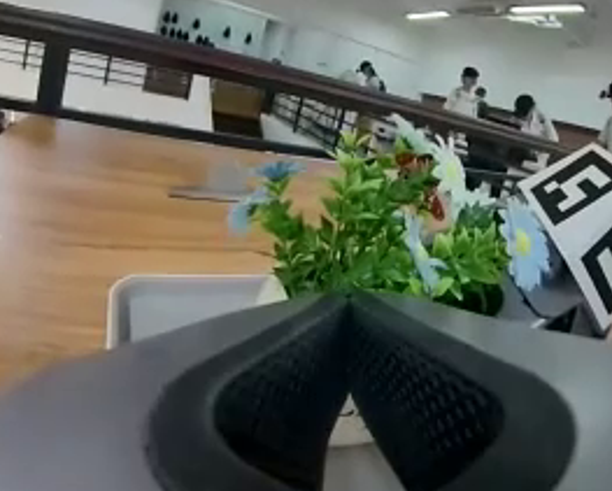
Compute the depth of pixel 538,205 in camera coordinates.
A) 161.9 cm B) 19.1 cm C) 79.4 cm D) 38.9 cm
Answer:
B
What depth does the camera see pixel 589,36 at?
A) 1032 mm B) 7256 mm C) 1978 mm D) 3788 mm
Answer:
D
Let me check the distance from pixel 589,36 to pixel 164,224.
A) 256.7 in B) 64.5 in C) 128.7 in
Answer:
A
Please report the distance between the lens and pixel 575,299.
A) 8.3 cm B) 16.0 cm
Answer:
B
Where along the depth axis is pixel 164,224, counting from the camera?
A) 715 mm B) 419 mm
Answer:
B
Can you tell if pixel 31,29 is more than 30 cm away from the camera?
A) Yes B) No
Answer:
A
